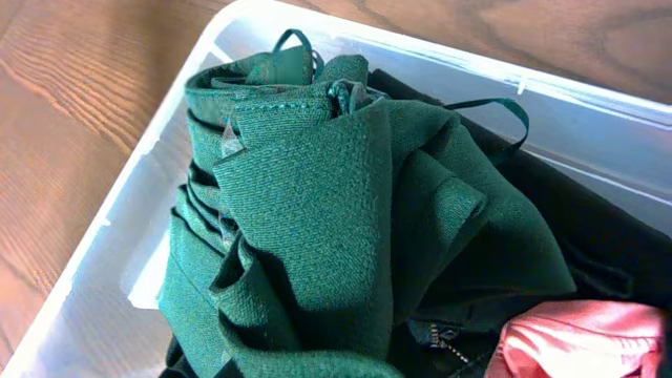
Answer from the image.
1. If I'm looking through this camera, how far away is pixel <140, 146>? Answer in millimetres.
It's 176 mm away.
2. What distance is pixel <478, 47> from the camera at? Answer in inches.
That's 10.3 in.
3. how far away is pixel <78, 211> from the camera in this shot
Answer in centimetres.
Approximately 39.0 cm.
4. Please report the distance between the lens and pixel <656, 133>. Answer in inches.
Roughly 4.0 in.
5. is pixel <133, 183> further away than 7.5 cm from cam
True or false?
True.
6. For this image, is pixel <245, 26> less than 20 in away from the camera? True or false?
True.
